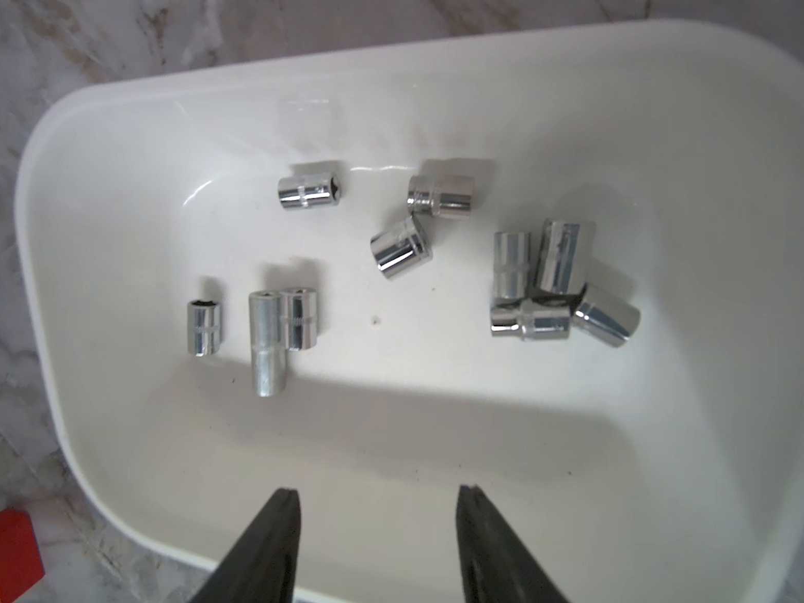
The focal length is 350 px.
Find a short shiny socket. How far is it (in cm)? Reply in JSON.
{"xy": [309, 190], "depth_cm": 15.4}
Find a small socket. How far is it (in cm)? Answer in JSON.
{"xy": [299, 315], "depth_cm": 16.6}
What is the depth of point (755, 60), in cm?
6.7
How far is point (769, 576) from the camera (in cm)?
8.6
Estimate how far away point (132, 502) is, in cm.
15.4
